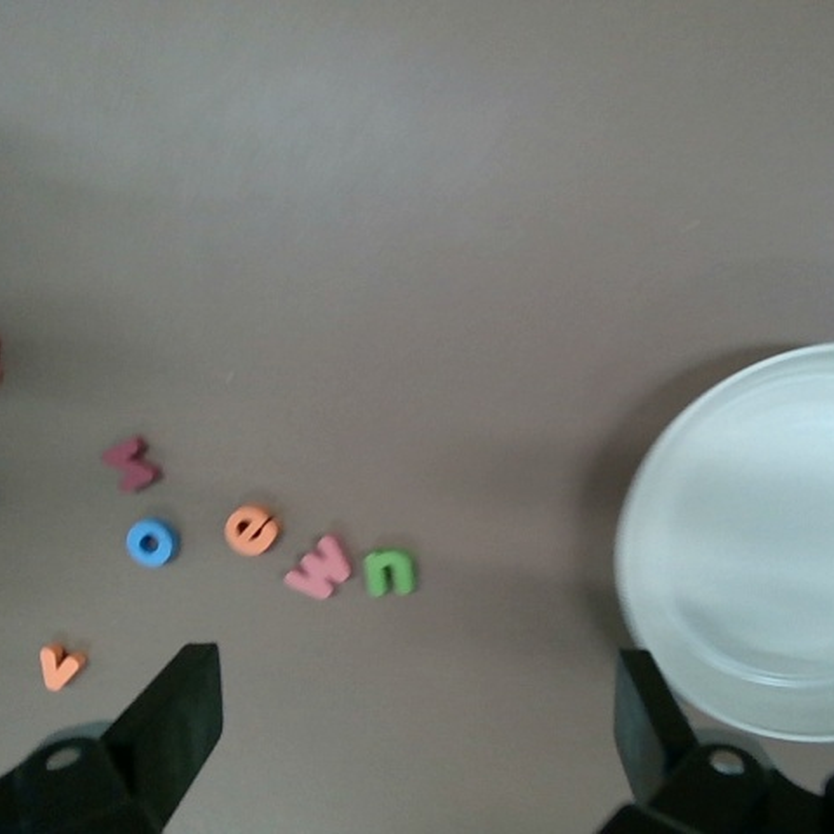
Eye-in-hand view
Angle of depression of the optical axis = 77 deg
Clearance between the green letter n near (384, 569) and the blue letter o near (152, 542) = 102 mm
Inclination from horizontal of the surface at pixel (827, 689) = 18 deg
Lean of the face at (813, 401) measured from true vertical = 81 deg
